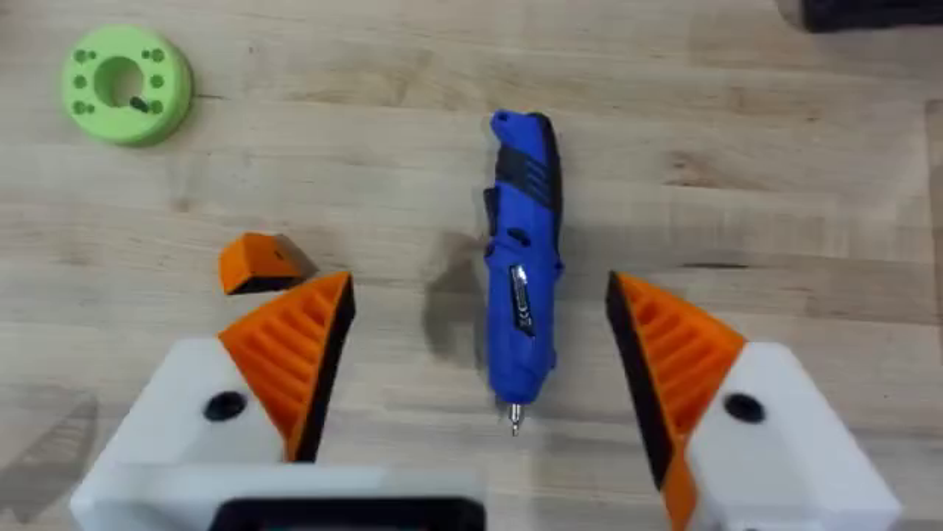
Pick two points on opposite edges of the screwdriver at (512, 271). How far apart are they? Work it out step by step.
Actual size ≈ 5.2 cm
Opposite edges: (486, 271), (560, 271)
Size in the image = 560 − 486 = 74 px
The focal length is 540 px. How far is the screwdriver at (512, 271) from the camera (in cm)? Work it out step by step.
Distance = focal length × actual size / size in the image = 540 × 5.2 / 74 = 37.9 cm
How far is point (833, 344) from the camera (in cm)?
40.5
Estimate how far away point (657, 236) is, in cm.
40.8
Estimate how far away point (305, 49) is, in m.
0.414
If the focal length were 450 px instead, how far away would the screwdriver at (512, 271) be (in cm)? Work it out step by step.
Distance = focal length × actual size / size in the image = 450 × 5.2 / 74 = 31.6 cm
